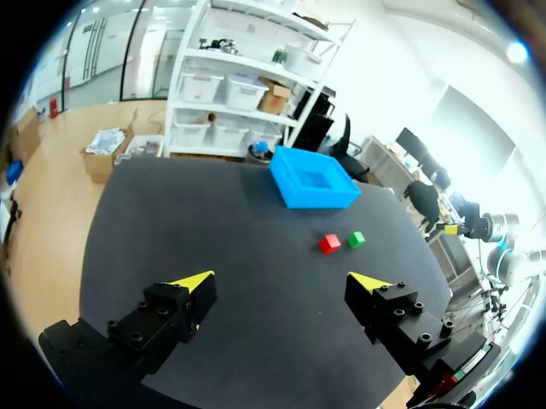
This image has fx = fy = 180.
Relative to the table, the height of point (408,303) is 229 millimeters.
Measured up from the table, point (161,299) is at 181 millimeters.
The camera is 268 millimeters above the table.
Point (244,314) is 0 millimeters above the table.
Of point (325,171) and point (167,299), point (167,299) is higher.
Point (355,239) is 22 millimeters above the table.
